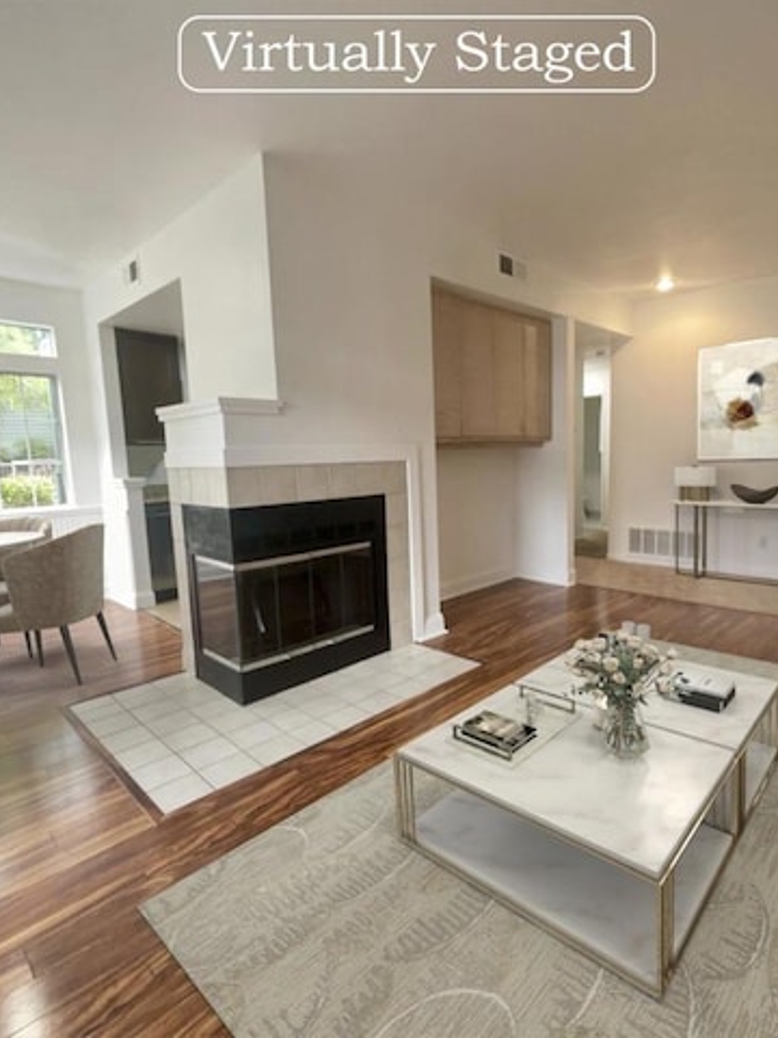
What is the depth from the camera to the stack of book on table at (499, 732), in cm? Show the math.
Opposite edges: (458, 722), (527, 744)
Real size across the view: about 24.2 cm
Size in pixels = sqrt((527 - 458)^2 + (744 - 722)^2) = 72 px
Focal length: about 550 px
Distance from the camera = focal length * real size / size in pixels = 550 * 24.2 / 72 = 184.9 cm
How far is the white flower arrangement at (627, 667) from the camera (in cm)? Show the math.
Opposite edges: (568, 664), (672, 664)
Real size across the view: about 32.4 cm
Size in pixels = 672 - 568 = 104 px
Distance from the camera = focal length * real size / size in pixels = 550 * 32.4 / 104 = 171.3 cm
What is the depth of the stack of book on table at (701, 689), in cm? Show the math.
Opposite edges: (674, 686), (735, 696)
Real size across the view: about 22.7 cm
Size in pixels = sqrt((735 - 674)^2 + (696 - 686)^2) = 62 px
Distance from the camera = focal length * real size / size in pixels = 550 * 22.7 / 62 = 201.4 cm
